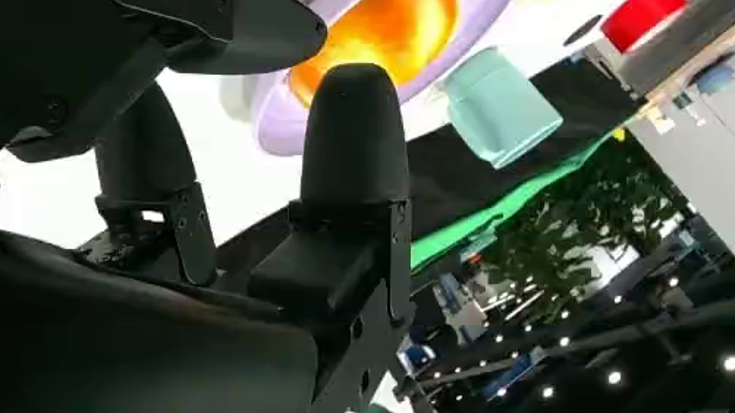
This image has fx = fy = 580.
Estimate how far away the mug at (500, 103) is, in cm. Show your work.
Physical size ≈ 8.3 cm
Opposite edges: (460, 135), (529, 81)
Size in pixels = √((529 − 460)² + (135 − 81)²) = 88 px
Depth = focal length × physical size ÷ size in pixels = 580 × 8.3 ÷ 88 = 54.7 cm
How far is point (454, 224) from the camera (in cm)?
103.2
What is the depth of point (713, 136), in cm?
222.7
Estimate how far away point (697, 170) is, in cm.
236.6
